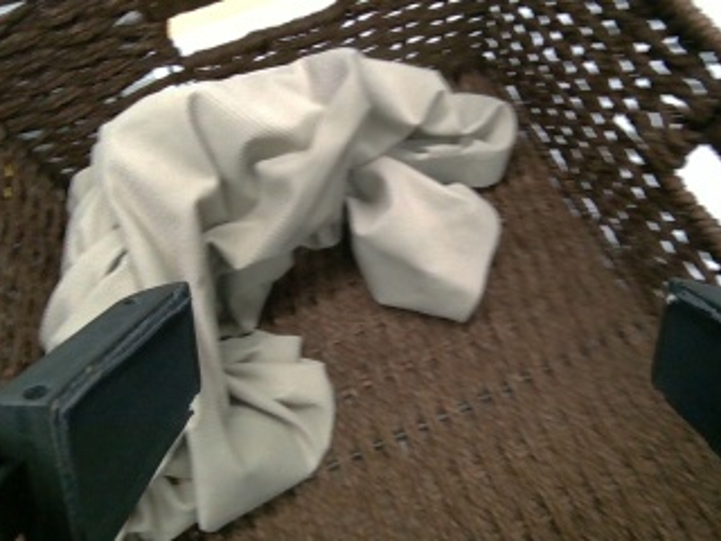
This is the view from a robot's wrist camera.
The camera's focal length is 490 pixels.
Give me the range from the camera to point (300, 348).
approximately 0.228 m
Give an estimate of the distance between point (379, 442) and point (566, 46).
approximately 0.195 m
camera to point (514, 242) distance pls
approximately 0.247 m
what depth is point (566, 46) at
approximately 0.215 m
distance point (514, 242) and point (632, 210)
approximately 0.056 m
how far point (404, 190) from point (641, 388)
approximately 0.138 m
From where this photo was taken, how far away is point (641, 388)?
approximately 0.213 m
